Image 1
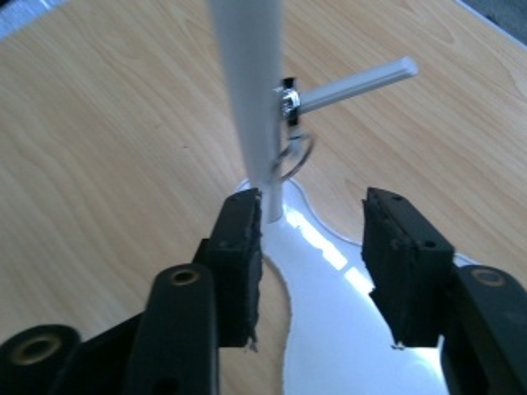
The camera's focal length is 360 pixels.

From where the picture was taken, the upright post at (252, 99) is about 132 millimetres away.
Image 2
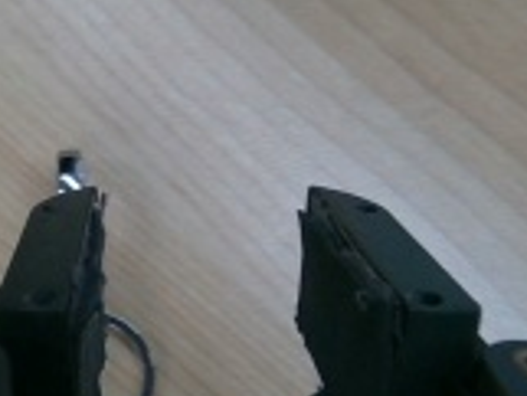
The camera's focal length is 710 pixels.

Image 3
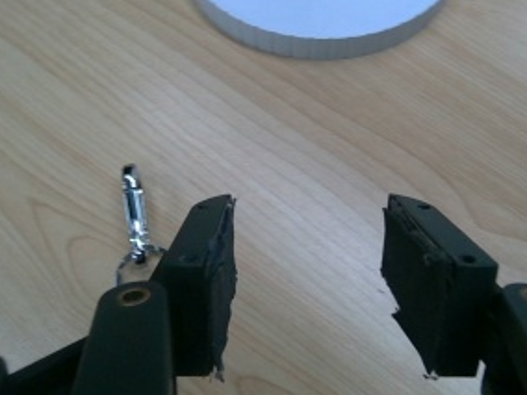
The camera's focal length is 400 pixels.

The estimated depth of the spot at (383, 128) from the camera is 205 millimetres.
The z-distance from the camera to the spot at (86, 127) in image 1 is 312 millimetres.
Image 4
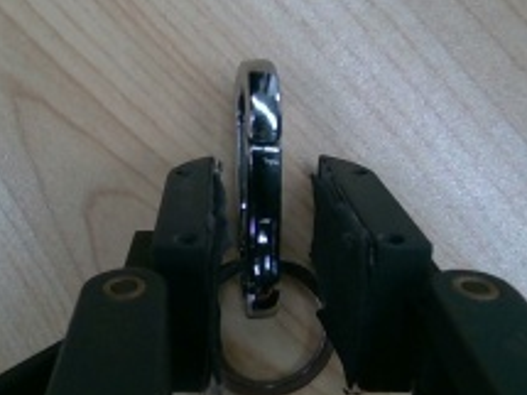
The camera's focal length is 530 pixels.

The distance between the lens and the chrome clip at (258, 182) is 93 millimetres.
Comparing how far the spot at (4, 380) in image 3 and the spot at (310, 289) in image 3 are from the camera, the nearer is the spot at (4, 380) in image 3.
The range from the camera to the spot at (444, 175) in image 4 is 114 millimetres.
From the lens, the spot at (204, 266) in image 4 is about 72 millimetres away.
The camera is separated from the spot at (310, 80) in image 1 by 313 millimetres.
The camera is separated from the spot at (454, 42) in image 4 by 114 millimetres.
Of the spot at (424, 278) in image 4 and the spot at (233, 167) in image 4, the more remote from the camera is the spot at (233, 167) in image 4.
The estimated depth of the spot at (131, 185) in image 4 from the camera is 113 millimetres.
